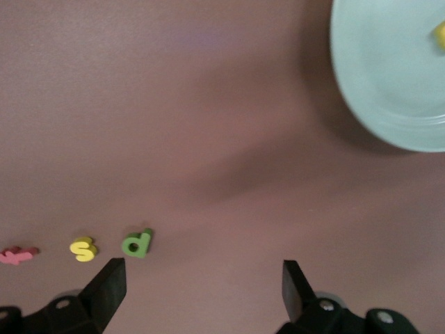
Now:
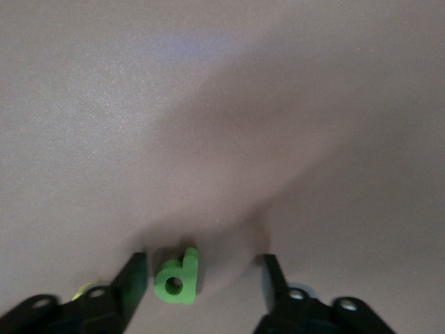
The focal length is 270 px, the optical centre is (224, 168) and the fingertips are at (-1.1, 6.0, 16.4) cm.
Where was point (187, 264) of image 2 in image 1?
[143, 237]
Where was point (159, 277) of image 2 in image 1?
[125, 242]
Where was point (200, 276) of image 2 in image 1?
[150, 244]
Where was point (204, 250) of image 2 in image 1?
[155, 231]
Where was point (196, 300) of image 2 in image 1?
[146, 256]
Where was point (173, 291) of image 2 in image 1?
[132, 249]
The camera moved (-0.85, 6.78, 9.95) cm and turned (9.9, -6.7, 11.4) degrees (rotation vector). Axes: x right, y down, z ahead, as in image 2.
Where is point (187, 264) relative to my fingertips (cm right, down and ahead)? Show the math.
Match in image 1: (143, 237)
Lens distortion: small
Without the rotation = (143, 237) rotated by (-9.9, 6.7, -11.4) degrees = (193, 299)
Shift in y = 299 - 264 = 35 px
Pixels from centre = 299 - 168 = 131 px
Depth = (focal length * move down - pixels from centre * move ahead) / shift = (270 * 6.78 - 131 * 9.95) / 35 = (1830.6 - 1303.45) / 35 = 527.15 / 35 = 15.1 cm
Right of the camera = (x - centre x) * depth / focal length = (187 - 224) * 15.1 / 270 = -2.1 cm
Down from the camera = (y - centre y) * depth / focal length = (264 - 168) * 15.1 / 270 = 5.4 cm
Offset = (right, down, depth) - fingertips = (-2.1, 5.4, 15.1) - (-1.1, 6.0, 16.4) = (-1.0, -0.6, -1.3) cm
Would closing now pinch that exact spot? yes
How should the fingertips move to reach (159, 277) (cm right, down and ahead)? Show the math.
Match in image 1: (125, 242)
Lens distortion: small
Without the rotation = (125, 242) rotated by (-9.9, 6.7, -11.4) degrees = (175, 308)
Shift in y = 308 - 277 = 31 px
Pixels from centre = 308 - 168 = 140 px
Depth = (focal length * move down - pixels from centre * move ahead) / shift = (270 * 6.78 - 140 * 9.95) / 31 = (1830.6 - 1393) / 31 = 437.6 / 31 = 14.1 cm
Right of the camera = (x - centre x) * depth / focal length = (159 - 224) * 14.1 / 270 = -3.4 cm
Down from the camera = (y - centre y) * depth / focal length = (277 - 168) * 14.1 / 270 = 5.7 cm
Offset = (right, down, depth) - fingertips = (-3.4, 5.7, 14.1) - (-1.1, 6.0, 16.4) = (-2.3, -0.3, -2.3) cm
Would closing now pinch that exact spot? maybe
